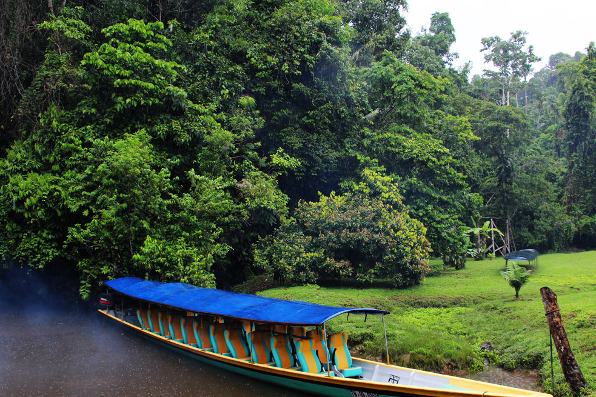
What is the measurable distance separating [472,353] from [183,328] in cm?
628

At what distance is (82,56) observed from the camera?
15.6 metres

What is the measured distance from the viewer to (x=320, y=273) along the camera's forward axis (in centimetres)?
1536

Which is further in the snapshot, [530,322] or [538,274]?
[538,274]

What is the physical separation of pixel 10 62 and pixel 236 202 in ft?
29.5

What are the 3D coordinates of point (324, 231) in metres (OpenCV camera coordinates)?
(0.94, 1.16, 15.22)

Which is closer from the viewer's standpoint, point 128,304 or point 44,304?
point 128,304

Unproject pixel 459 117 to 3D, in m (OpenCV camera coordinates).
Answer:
(8.17, -4.07, 21.86)

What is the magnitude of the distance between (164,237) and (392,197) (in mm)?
8388

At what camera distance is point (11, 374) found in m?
9.20

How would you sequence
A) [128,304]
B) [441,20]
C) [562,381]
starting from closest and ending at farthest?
[562,381], [128,304], [441,20]

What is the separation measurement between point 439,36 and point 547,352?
103ft

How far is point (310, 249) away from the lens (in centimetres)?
1499

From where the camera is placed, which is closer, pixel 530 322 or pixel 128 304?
pixel 530 322

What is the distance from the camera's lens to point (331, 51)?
18.1 meters

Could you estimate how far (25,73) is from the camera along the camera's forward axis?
51.3ft

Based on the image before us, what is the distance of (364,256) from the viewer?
15.2 metres

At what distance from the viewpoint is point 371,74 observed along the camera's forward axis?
20.4 meters

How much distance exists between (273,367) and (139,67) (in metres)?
11.1

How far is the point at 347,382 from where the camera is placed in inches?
258

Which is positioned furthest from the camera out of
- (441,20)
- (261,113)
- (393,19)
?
(441,20)

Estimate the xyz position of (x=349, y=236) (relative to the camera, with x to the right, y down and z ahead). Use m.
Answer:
(1.75, 1.28, 14.61)

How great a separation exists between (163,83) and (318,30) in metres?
6.92
